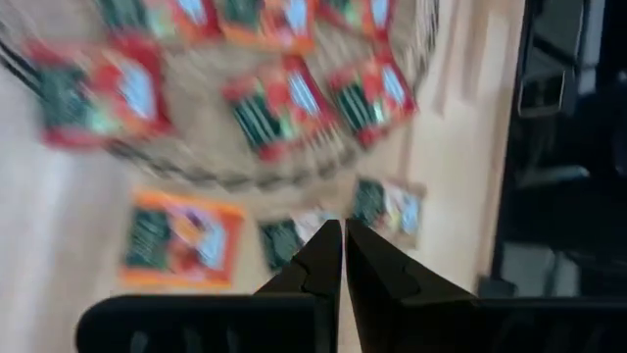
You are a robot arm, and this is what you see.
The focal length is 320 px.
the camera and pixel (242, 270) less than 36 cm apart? yes
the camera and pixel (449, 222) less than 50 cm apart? yes
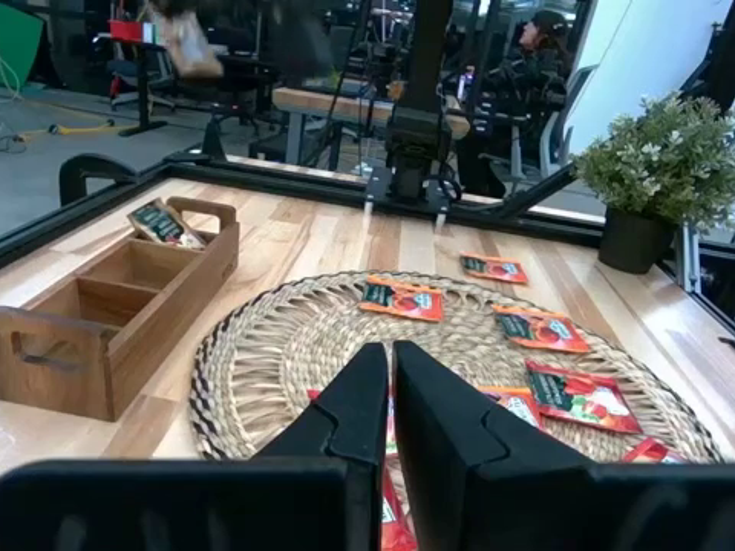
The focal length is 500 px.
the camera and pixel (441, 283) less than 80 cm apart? yes
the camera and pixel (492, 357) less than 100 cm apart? yes
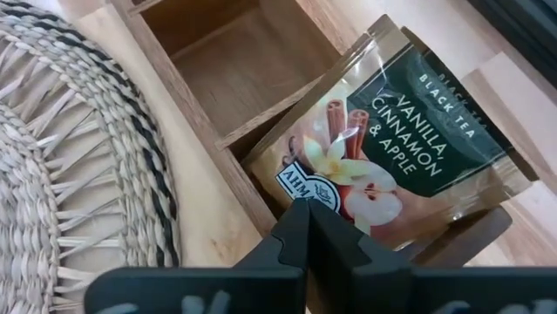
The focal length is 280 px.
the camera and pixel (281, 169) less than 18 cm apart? yes
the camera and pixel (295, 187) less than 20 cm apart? yes
